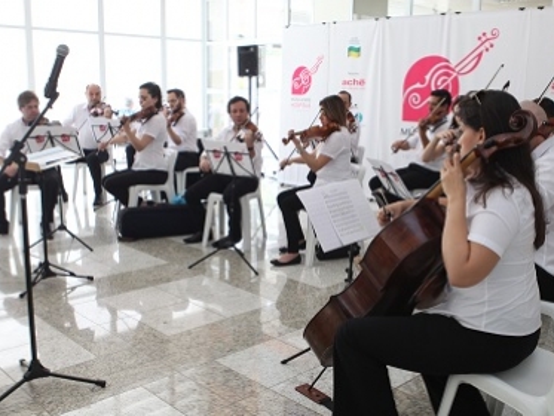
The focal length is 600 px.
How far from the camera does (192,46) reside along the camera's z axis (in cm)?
1116

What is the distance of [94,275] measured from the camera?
14.1ft

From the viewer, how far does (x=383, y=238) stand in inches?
74.1

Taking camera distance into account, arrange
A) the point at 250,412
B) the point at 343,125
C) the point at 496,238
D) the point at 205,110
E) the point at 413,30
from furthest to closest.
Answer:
1. the point at 205,110
2. the point at 413,30
3. the point at 343,125
4. the point at 250,412
5. the point at 496,238

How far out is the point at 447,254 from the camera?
1589 mm

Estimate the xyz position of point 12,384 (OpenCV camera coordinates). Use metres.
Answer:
(-1.16, 0.77, 2.72)

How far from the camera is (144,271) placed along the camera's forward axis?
442 cm

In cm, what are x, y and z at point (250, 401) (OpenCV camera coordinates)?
(-11, 81, 252)

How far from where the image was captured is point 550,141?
2.66 metres

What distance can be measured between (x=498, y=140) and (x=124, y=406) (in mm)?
1815

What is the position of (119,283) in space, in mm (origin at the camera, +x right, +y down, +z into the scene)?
(-1060, 508, 4144)

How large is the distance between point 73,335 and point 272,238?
2.48 meters

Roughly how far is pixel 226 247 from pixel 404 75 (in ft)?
10.7

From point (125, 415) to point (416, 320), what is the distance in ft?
4.30

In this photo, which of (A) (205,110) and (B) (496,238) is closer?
(B) (496,238)

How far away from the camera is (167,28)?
35.5ft

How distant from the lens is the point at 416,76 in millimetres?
6633

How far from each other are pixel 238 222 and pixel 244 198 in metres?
0.22

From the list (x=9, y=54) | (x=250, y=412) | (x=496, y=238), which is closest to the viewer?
(x=496, y=238)

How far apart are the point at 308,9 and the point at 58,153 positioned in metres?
7.04

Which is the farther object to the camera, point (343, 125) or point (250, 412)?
point (343, 125)

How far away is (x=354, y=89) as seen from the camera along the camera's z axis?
7274mm

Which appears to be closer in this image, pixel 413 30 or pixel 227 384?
pixel 227 384
